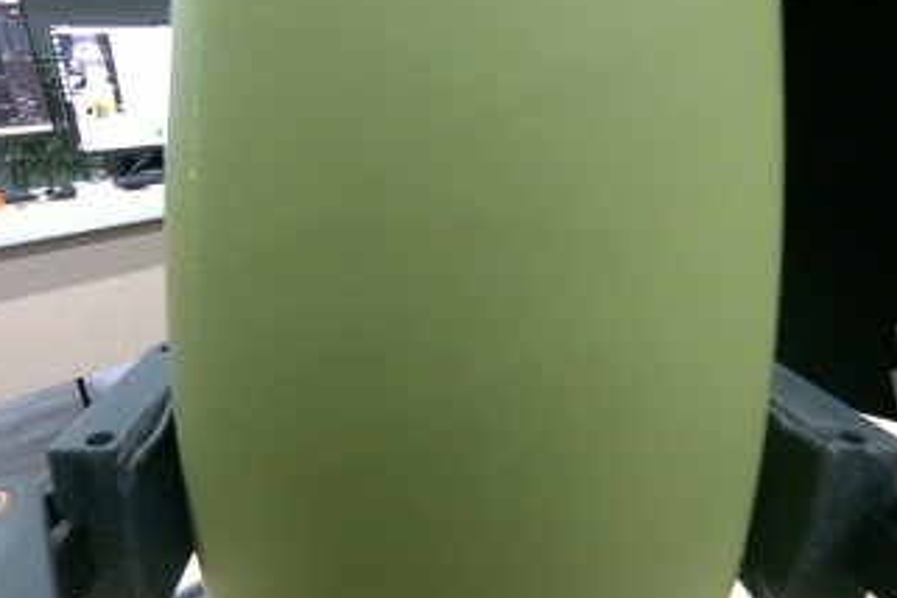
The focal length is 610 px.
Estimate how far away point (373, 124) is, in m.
0.048
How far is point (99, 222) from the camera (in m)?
1.397
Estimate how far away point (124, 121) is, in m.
1.734
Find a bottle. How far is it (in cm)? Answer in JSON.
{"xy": [476, 319], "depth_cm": 5.1}
